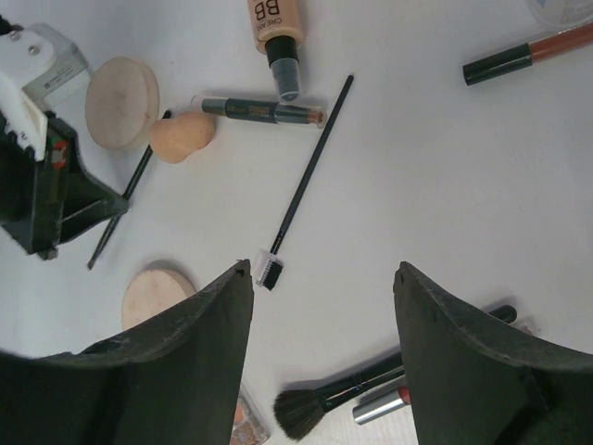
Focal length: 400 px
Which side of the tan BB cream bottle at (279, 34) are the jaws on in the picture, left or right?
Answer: Right
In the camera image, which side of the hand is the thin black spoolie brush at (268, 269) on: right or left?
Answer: Left
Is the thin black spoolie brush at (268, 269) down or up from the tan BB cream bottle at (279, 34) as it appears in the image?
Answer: Down
